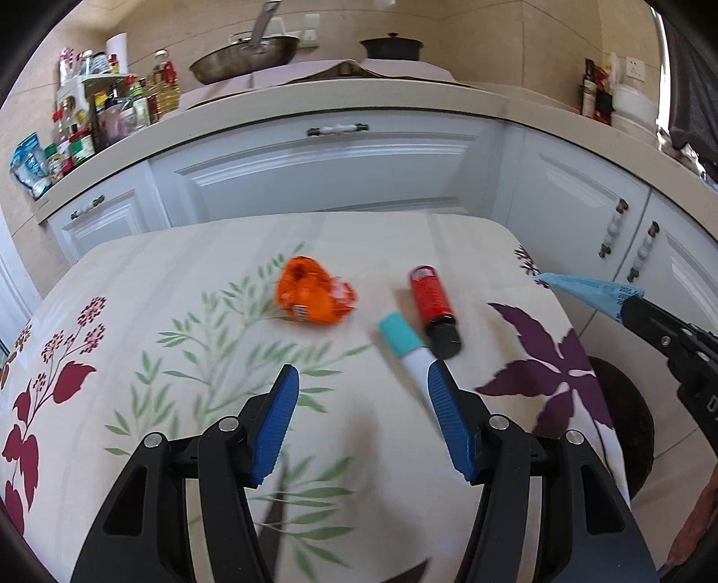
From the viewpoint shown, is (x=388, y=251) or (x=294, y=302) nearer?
(x=294, y=302)

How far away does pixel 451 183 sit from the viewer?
600mm

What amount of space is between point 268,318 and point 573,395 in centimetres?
22.6

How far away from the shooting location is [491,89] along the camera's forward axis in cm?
59.9

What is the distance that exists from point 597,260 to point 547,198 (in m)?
0.180

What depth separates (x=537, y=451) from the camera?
0.208 feet

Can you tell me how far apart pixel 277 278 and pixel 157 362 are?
0.416 feet

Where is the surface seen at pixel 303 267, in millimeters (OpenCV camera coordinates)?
(-41, -23, 186)

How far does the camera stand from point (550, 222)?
485mm

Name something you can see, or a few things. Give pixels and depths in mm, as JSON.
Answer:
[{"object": "table", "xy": [189, 251], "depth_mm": 284}, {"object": "orange wrapper", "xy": [314, 296], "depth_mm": 175}, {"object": "teal-capped tube", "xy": [406, 348], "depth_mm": 164}, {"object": "red bottle", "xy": [433, 305], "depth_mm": 177}]

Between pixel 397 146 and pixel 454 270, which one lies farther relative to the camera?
pixel 397 146

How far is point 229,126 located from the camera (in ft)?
1.251

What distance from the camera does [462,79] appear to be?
706mm

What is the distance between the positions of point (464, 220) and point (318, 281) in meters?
0.220

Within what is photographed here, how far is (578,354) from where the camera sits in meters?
0.159

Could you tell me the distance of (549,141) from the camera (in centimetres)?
40.9

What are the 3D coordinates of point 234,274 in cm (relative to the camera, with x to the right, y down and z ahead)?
(-12.3, -2.5, 24.2)

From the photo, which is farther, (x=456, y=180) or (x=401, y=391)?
(x=456, y=180)
